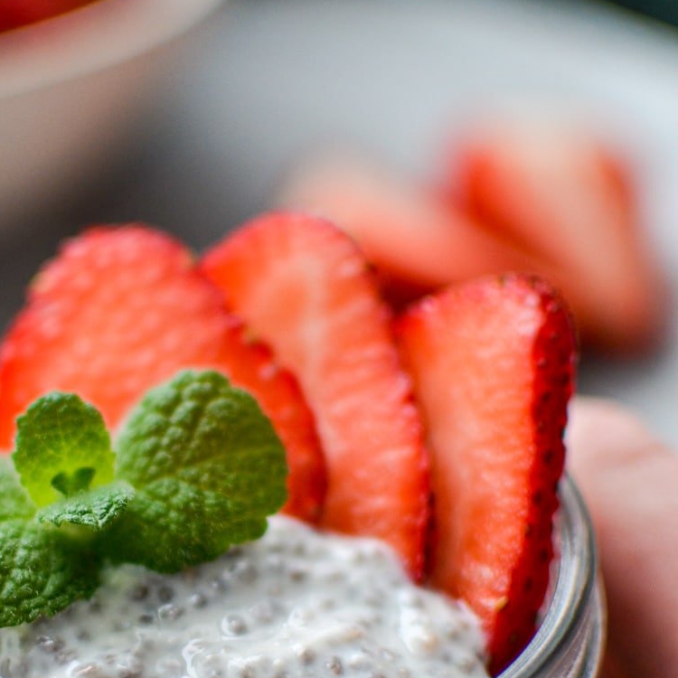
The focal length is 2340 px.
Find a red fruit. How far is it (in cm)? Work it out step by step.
Position in the image: (493, 443)
Edges: (486, 280), (499, 671)
Size in pixels = √((499 - 486)² + (671 - 280)²) = 391 px
Actual size ≈ 3.8 cm
Distance = focal length × actual size / size in pixels = 2340 × 3.8 / 391 = 22.7 cm
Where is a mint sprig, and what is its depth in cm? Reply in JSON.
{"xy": [70, 504], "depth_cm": 22.2}
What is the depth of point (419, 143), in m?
0.438
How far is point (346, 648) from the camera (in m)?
0.217
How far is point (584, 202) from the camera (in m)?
0.394
